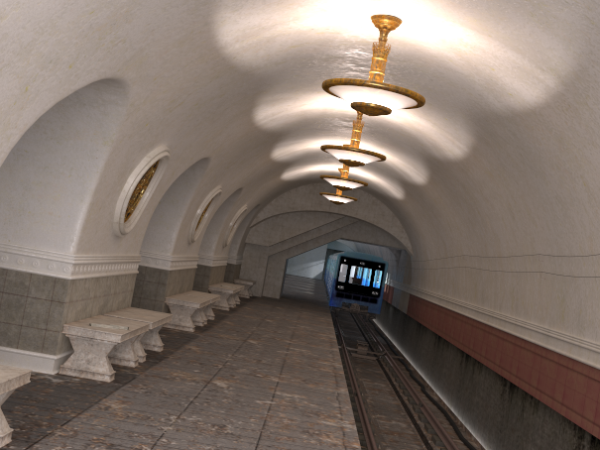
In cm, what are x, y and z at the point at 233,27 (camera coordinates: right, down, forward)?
(-61, -184, 816)

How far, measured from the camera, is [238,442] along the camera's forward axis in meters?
7.35

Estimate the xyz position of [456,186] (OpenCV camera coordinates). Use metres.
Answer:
(2.78, -0.68, 15.51)

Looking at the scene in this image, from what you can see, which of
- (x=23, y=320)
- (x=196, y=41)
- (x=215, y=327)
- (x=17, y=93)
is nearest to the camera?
(x=17, y=93)

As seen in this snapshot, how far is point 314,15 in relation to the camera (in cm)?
840

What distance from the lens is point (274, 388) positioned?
10.5m

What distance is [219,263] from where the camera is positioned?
22590mm

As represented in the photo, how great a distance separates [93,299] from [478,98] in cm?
500

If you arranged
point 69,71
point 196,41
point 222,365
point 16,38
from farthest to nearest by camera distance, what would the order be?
point 222,365, point 196,41, point 69,71, point 16,38

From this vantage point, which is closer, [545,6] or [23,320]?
[545,6]

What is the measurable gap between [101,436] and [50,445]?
1.84 feet

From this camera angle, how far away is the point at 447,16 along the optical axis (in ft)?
25.8

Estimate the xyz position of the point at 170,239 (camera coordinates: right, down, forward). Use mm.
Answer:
(-2209, 243, 15095)

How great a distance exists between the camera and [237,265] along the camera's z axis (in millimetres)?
27825

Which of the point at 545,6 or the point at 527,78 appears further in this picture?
the point at 527,78

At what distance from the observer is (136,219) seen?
11118 mm

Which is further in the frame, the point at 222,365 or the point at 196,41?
the point at 222,365

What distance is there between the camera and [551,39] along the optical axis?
711 cm

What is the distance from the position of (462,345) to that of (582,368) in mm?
7684

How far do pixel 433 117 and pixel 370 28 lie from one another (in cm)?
370

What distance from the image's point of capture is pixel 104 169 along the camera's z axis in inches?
357

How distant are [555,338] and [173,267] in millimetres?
7056

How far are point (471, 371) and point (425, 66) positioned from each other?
8.26m
